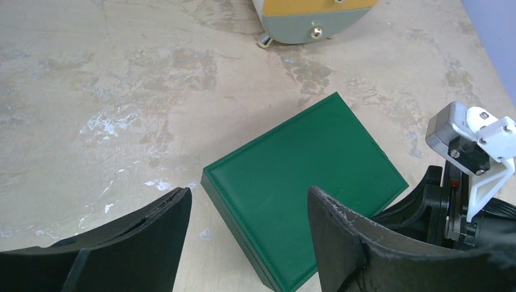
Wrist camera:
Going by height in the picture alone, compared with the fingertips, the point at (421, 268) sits lower.
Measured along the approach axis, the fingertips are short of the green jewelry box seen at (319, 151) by 0.150 metres.
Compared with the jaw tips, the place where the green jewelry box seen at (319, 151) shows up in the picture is higher.
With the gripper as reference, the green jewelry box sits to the right.
